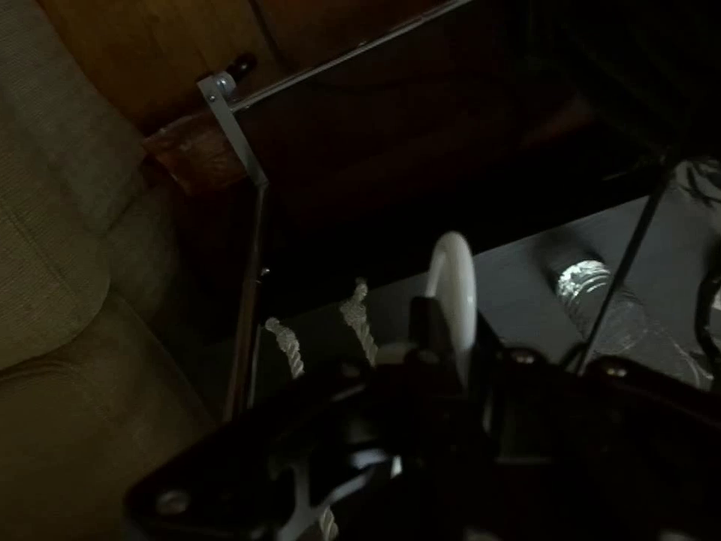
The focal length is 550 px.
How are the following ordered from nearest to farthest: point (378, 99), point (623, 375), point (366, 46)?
point (623, 375), point (366, 46), point (378, 99)

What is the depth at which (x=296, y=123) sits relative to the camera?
2.799 feet

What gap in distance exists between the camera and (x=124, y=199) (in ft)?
2.506

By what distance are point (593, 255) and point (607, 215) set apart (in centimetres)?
4.2

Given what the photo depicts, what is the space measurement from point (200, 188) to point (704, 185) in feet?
2.462

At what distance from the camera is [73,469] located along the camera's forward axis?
2.096 feet

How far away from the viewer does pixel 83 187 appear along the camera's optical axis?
67.8 centimetres

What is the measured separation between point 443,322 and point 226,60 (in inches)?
30.91

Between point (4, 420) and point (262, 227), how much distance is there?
36.5 cm

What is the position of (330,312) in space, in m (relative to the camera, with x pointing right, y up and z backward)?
(-0.031, -0.041, -0.547)

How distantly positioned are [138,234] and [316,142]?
1.008 ft

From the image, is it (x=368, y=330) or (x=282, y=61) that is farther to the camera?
(x=282, y=61)

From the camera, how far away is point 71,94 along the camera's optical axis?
2.381ft

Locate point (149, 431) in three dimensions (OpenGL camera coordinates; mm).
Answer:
(-253, -194, -652)

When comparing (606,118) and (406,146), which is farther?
(406,146)

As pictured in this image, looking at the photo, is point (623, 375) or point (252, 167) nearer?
point (623, 375)

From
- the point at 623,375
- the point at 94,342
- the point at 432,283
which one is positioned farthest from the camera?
the point at 94,342

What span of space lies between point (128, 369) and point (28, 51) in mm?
411

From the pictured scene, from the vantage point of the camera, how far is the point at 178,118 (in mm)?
862

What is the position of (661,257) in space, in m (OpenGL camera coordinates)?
(0.285, 0.012, -0.536)

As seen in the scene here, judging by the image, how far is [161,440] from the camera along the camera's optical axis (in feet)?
2.190

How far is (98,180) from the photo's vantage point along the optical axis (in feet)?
2.337

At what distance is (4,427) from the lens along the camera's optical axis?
59.9 centimetres
